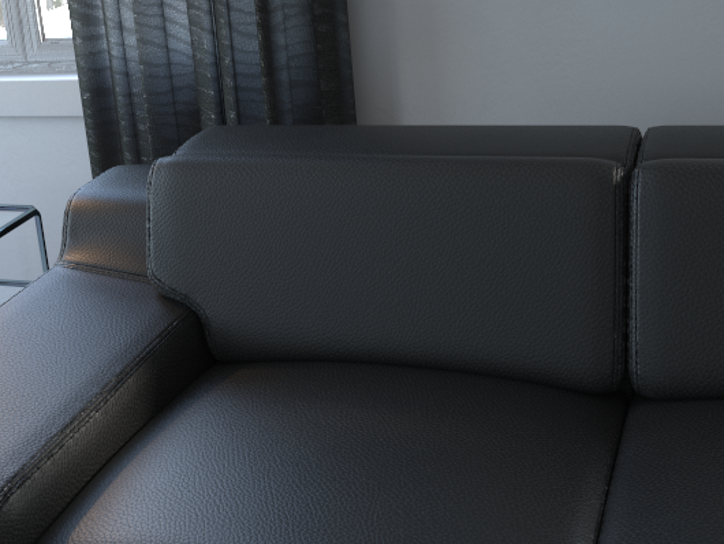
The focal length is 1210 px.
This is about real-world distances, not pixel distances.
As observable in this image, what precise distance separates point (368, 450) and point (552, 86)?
1053 millimetres

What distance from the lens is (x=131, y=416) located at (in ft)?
5.54

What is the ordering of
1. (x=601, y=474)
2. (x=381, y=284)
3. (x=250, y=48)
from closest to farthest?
(x=601, y=474) < (x=381, y=284) < (x=250, y=48)

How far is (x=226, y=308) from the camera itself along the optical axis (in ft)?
6.12

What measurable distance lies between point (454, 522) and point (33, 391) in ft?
1.97

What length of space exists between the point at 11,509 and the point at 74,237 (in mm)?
693

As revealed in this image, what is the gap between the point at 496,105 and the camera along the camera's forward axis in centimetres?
239

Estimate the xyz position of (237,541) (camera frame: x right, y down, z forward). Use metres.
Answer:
(-0.14, 0.30, 1.37)

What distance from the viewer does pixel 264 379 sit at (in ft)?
5.87

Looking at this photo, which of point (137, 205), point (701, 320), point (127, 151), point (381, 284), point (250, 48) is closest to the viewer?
point (701, 320)

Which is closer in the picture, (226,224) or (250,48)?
(226,224)

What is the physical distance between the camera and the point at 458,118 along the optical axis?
2.42 metres

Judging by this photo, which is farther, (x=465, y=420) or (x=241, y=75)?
(x=241, y=75)

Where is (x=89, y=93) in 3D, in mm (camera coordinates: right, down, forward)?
(-577, -375, 2507)

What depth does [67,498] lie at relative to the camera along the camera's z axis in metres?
1.53

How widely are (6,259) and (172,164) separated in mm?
1155

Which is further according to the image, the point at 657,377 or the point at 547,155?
the point at 547,155

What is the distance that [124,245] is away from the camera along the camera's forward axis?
2.00 metres

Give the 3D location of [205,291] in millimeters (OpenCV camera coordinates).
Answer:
(-242, 31, 1874)

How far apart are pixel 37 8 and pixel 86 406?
1.34m

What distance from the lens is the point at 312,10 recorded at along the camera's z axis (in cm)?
234

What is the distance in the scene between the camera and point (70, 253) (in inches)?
79.6

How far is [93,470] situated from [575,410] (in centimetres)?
64
